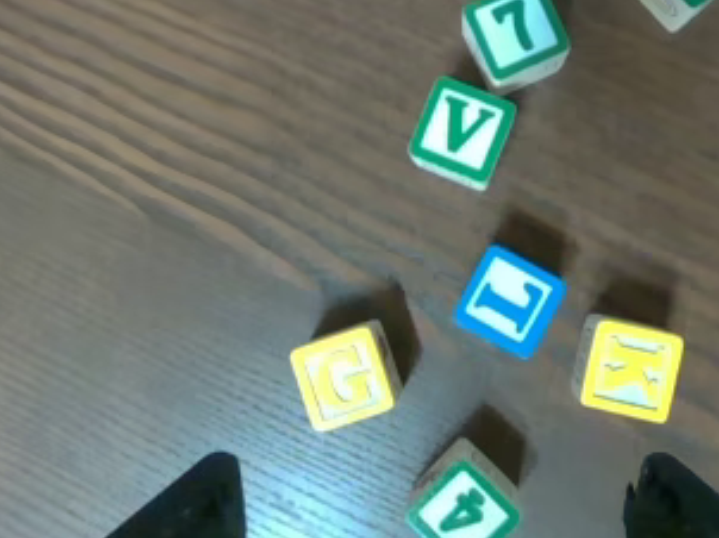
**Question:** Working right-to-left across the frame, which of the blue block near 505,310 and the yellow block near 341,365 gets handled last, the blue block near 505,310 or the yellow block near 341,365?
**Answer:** the yellow block

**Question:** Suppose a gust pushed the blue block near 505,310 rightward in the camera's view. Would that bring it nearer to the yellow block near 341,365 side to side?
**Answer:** no

